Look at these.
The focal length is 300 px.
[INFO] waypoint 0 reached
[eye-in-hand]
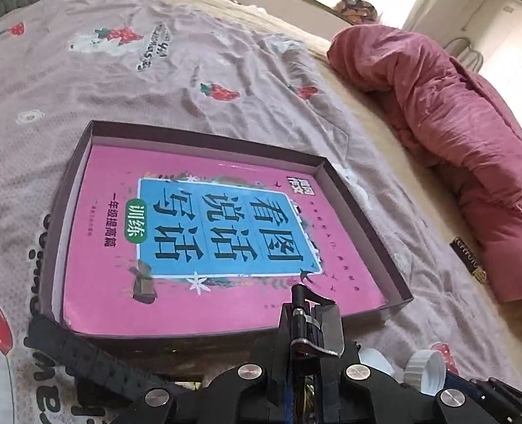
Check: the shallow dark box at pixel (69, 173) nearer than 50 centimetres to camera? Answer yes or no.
yes
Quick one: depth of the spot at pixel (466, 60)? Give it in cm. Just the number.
242.0
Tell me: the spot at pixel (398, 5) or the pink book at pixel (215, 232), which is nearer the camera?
pink book at pixel (215, 232)
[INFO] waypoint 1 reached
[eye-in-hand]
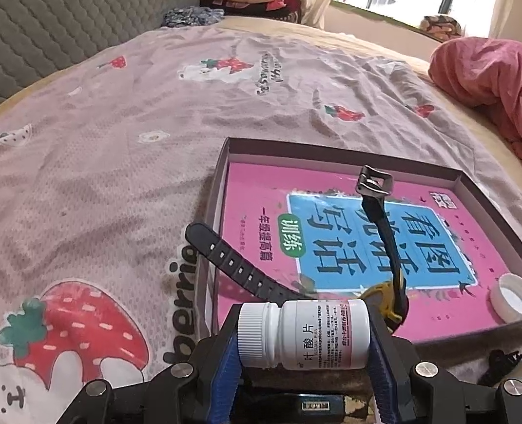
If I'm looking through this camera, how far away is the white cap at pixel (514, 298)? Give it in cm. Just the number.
19.5
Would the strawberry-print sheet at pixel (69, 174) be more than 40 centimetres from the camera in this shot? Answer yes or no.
no
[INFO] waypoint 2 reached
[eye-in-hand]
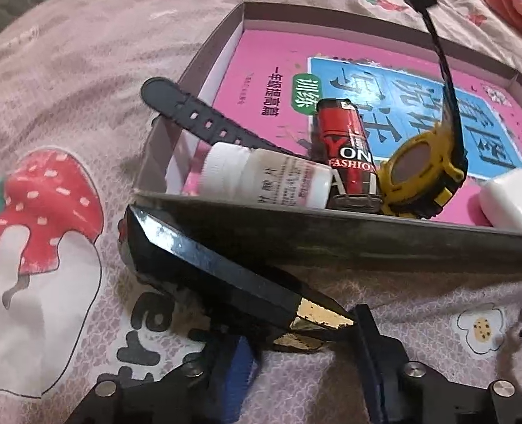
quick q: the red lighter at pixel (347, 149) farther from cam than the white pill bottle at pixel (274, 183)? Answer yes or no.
yes
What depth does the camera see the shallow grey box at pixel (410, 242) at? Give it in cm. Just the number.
10.1
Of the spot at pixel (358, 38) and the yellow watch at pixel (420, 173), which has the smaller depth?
yellow watch at pixel (420, 173)
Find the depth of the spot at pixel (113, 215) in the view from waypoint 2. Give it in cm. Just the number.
13.1
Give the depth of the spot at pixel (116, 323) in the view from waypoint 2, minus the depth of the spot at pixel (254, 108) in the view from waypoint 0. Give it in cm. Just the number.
-39.4
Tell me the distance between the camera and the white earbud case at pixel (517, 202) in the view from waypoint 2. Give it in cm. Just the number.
11.0
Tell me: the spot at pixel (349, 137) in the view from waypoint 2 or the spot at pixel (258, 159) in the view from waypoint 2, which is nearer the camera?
spot at pixel (258, 159) in the view from waypoint 2
